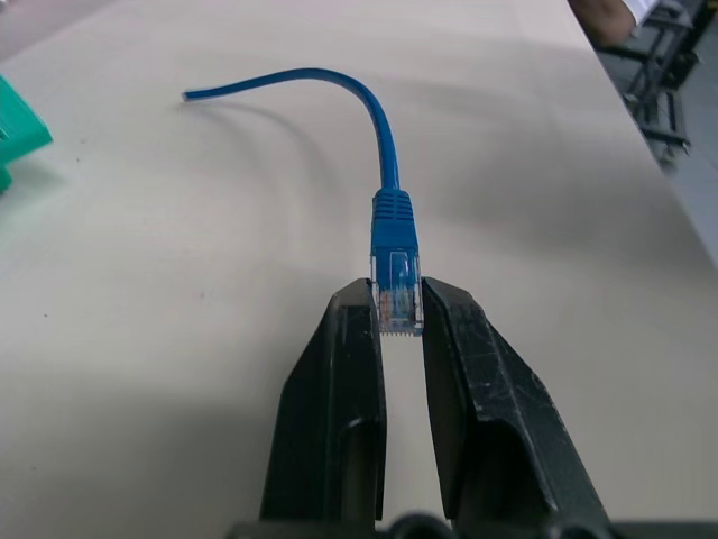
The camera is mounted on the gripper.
Prompt: Can you tell how far the spot at pixel (x=242, y=183) is from the camera? A rough figure will do.
Response: The spot at pixel (x=242, y=183) appears at a camera distance of 188 mm.

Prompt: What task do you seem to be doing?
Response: Handling a network cable

Prompt: Looking at this photo, what's the depth of the spot at pixel (x=448, y=290)? A rough figure will do.
Response: The photo places the spot at pixel (x=448, y=290) at a depth of 88 mm.

Prompt: camera-to-spot at pixel (x=269, y=264) minus camera-to-spot at pixel (x=449, y=325)? A rough figure will do.
Response: Behind the spot at pixel (x=449, y=325), at a greater camera distance, sits the spot at pixel (x=269, y=264), by 82 mm.

Prompt: Depth ordering question: the spot at pixel (x=672, y=216) in front of the plug @ (x=398, y=294) relative to the camera? Yes or no?
Response: No

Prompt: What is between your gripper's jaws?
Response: The clear plastic connector of a blue cable is between the jaws.

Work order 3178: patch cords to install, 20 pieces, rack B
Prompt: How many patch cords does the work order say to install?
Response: The work order says to install 20 pieces.

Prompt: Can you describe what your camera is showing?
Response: Two black gripper jaws hold the clear connector of a short blue cable above a pale tabletop, with part of a green object at the left edge.

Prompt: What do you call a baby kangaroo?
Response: A baby kangaroo is called a joey.

